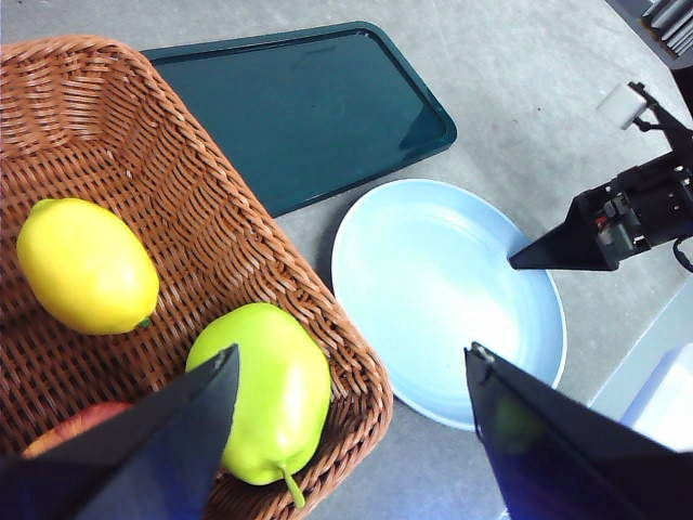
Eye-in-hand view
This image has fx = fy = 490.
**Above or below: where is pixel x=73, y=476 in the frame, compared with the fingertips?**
below

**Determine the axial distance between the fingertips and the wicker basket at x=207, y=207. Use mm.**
176 mm

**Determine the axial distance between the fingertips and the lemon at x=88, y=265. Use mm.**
104 mm

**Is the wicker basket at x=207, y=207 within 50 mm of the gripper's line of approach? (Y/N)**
N

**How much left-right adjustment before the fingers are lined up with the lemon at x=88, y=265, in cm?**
12.6 cm to the left

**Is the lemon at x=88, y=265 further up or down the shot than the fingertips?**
up

